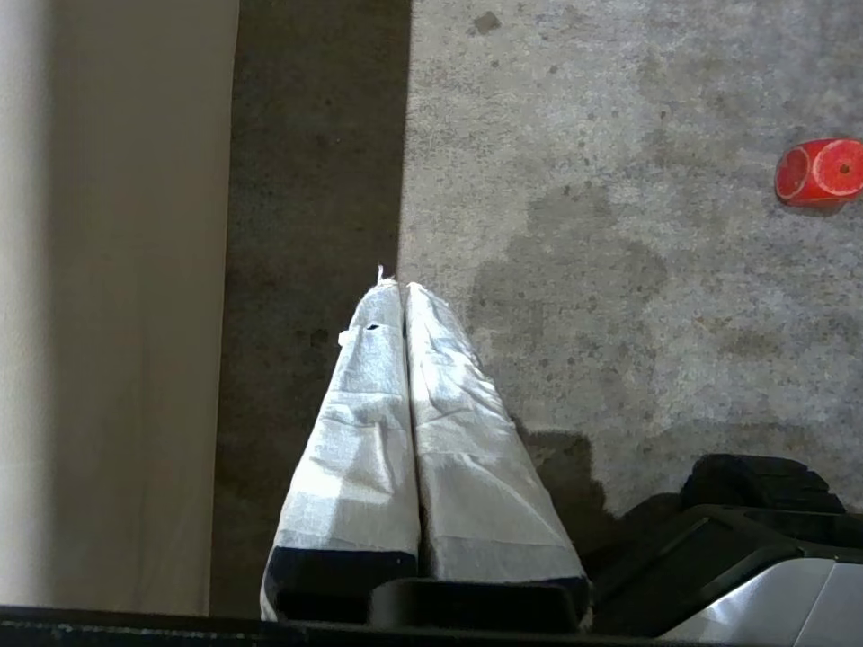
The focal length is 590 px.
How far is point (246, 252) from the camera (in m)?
0.561
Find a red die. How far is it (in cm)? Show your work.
Location: (822, 172)
Edges: (823, 138), (823, 207)
Size in the image = 207 - 138 = 69 px
Physical size ≈ 5.7 cm
Distance = focal length * physical size / size in the image = 590 * 5.7 / 69 = 48.7 cm
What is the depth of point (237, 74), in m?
0.550
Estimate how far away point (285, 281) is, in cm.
56.2
